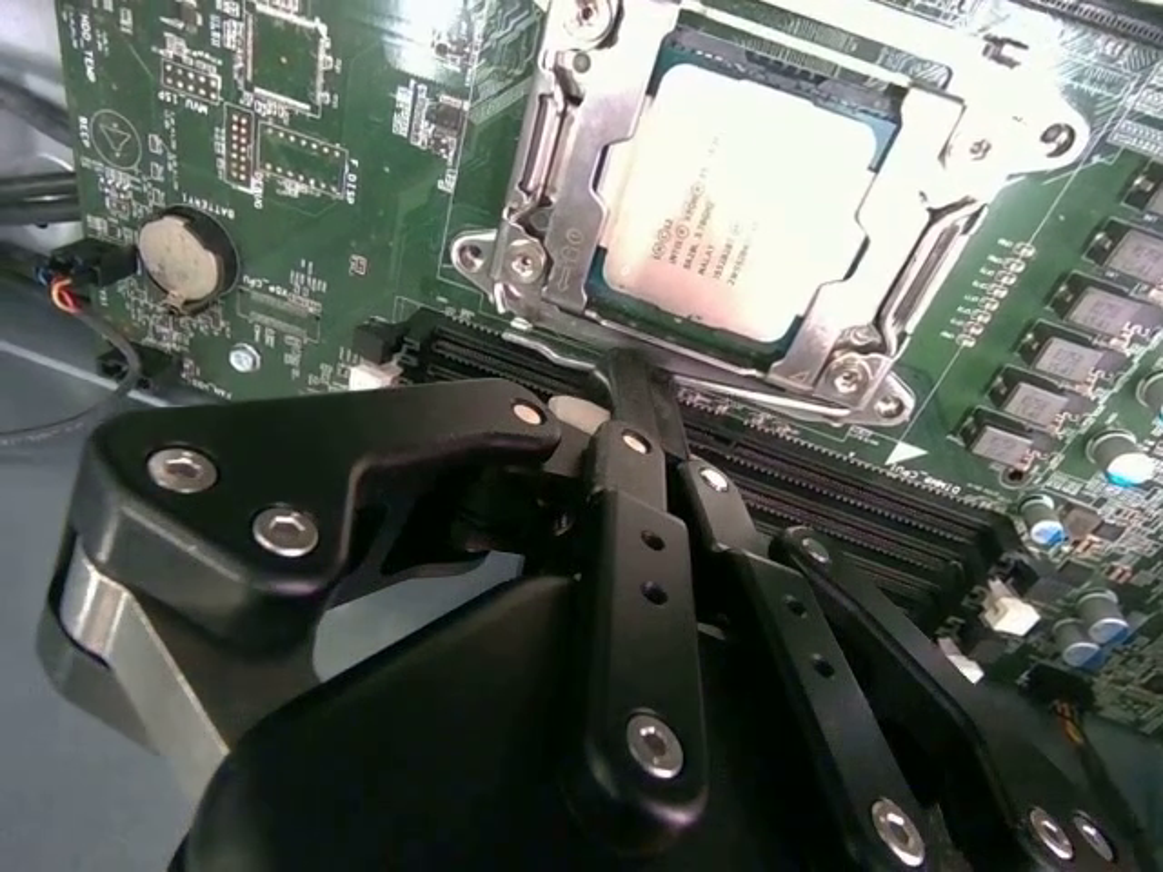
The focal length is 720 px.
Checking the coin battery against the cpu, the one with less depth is the cpu.
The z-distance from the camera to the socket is 14cm.
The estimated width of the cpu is 5cm.
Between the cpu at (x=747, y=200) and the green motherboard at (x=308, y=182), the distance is 9cm.
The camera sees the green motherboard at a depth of 16cm.
